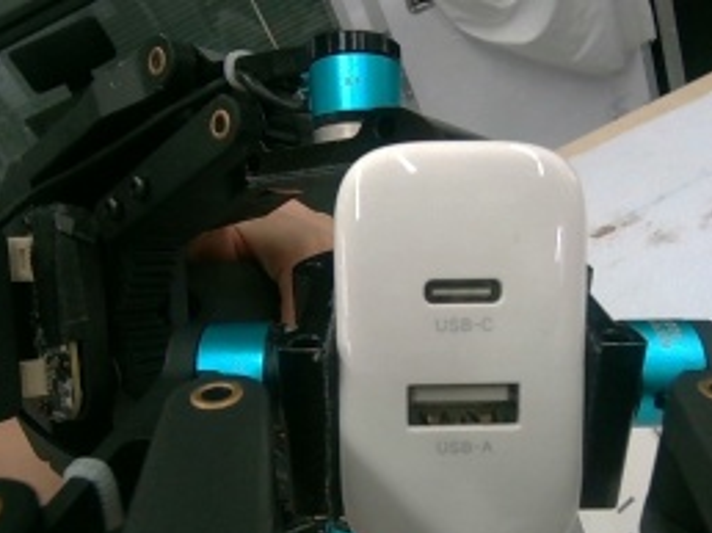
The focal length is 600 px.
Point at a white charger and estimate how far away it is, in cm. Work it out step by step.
Pixel: (459, 214)
Opposite edges: (338, 350), (583, 350)
Span in the image = 583 - 338 = 245 px
Actual span ≈ 3.5 cm
Depth = focal length × actual span / span in the image = 600 × 3.5 / 245 = 8.6 cm
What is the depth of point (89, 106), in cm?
12.1
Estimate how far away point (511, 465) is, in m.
0.087
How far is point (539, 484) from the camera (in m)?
0.087
